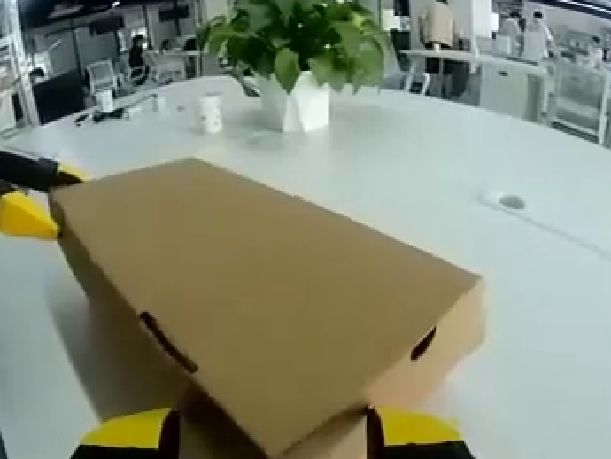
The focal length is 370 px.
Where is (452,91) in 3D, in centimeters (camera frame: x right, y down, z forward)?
(165.9, -154.0, 374.3)

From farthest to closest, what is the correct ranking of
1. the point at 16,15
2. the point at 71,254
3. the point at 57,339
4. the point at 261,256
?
1. the point at 16,15
2. the point at 57,339
3. the point at 71,254
4. the point at 261,256

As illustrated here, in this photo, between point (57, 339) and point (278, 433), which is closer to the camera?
point (278, 433)

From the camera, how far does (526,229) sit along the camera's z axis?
15.86 inches

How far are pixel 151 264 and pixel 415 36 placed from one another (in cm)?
573.7

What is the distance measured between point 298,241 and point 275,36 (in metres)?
0.554

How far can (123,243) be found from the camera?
168 millimetres

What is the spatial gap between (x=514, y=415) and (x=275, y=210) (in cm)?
21.0

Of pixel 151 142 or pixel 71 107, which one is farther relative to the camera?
pixel 71 107

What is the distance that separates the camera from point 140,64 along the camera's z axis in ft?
17.276

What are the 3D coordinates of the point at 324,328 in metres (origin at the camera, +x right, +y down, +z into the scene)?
(0.007, 0.035, 0.128)

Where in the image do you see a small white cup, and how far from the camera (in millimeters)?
[209,112], 761 millimeters

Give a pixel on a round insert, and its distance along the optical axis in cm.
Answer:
[509, 204], 45.7 cm

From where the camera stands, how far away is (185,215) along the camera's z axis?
7.62 inches

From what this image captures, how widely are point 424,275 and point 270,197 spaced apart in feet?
0.328

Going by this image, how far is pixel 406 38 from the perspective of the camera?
4908 millimetres

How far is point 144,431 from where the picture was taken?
83mm

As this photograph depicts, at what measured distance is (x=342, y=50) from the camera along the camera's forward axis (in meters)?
0.610

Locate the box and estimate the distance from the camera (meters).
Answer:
[257,293], 0.143 meters

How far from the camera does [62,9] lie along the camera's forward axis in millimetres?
4632
